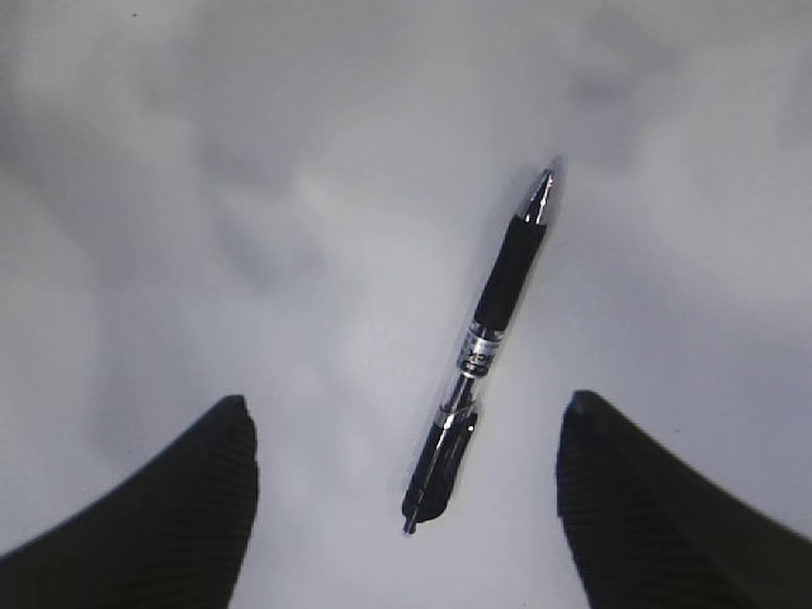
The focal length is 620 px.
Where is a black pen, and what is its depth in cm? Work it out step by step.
Location: (454, 419)
Edges: (464, 341), (495, 353)
Apparent size = √((495 − 464)² + (353 − 341)²) = 33 px
Real size ≈ 1.1 cm
Distance = focal length × real size / apparent size = 620 × 1.1 / 33 = 20.7 cm
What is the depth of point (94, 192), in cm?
24.8
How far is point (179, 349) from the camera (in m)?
0.26
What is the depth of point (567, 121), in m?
0.19
